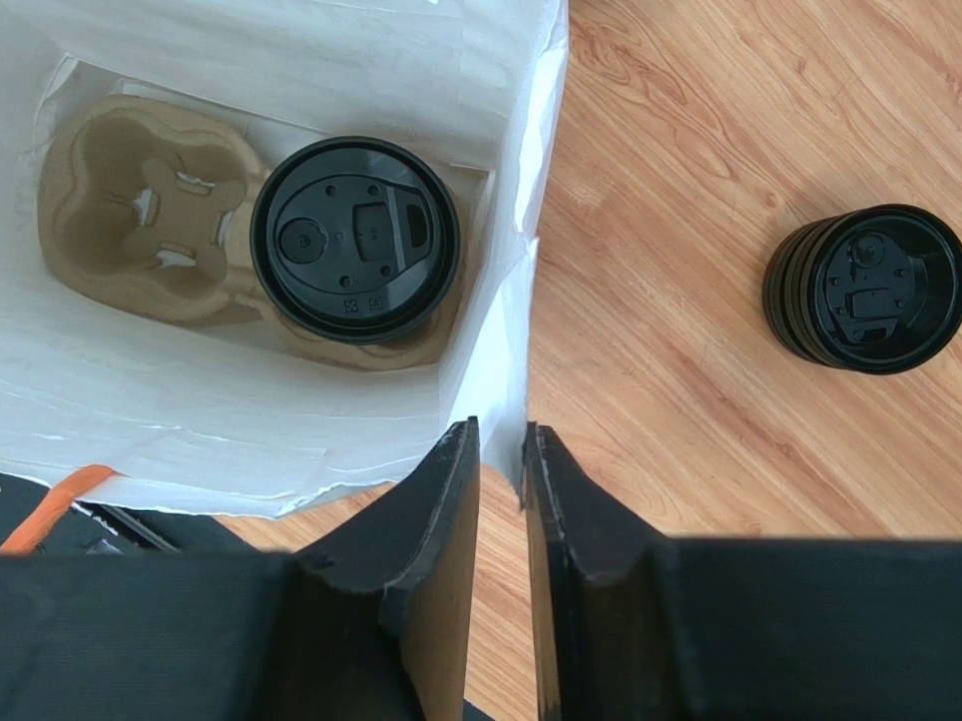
Should the end effector go left or right so it's aligned with the takeout coffee at (352, 240)? -> left
Teleop check — nudging the hand 6 inches forward, would it still be short of the takeout coffee at (352, 240)? Reply YES or NO. -> NO.
Relative to my fingertips, how far to the side is the cardboard cup carrier at (126, 210) in inches? Use signs: + is left. -> +8.2
How far in front of the end effector tip, along its axis, is the cardboard cup carrier at (126, 210) in inches? -> 8.1
